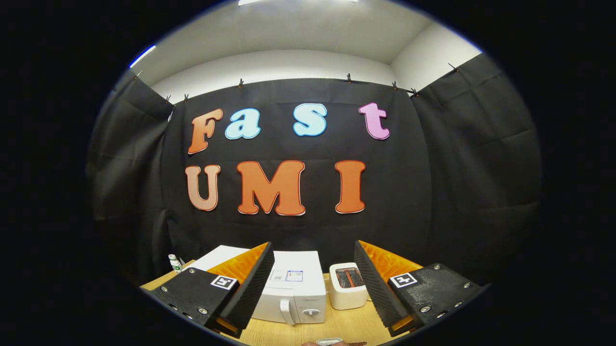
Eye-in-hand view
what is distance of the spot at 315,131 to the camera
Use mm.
777 mm.
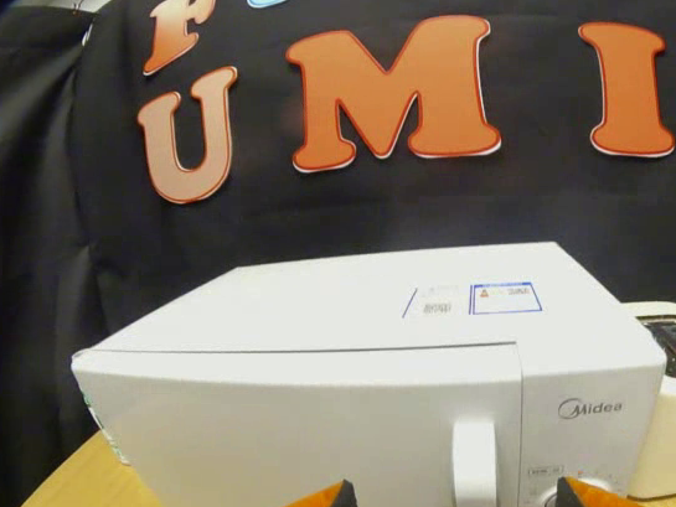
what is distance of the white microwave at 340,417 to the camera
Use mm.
185 mm.
